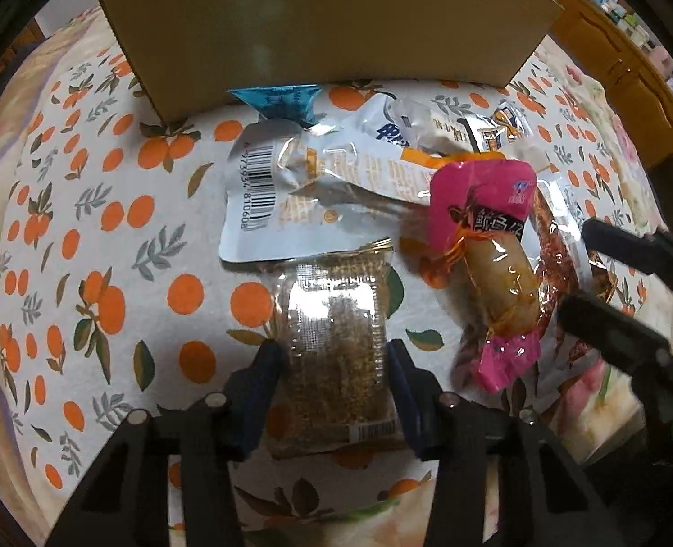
Distance of the blue-topped packet @ (279, 101) from the lens, in cm? Roughly is fine. -> 10
Estimate the depth separation of point (338, 112) relative to point (305, 136). I need it in cm. Roughly is fine. -> 4
Estimate depth: the silver barcode packet @ (284, 202). I need it in cm. Roughly is fine. -> 12
Depth reading at the pink packet @ (487, 256), in cm? Roughly is fine. -> 12
How far does the camera sit from point (344, 389), in cm? Roughly is fine. -> 10
